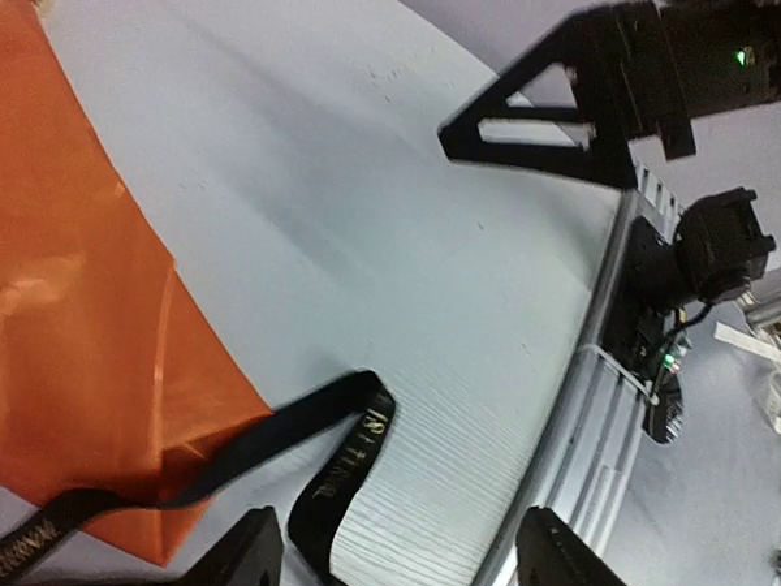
Within 2 in, is the end effector aimed at the black ribbon?
[a] No
[b] Yes
Answer: [a] No
How far off is the black ribbon from whoever took this picture?
[a] 9 in
[b] 14 in
Answer: [a] 9 in
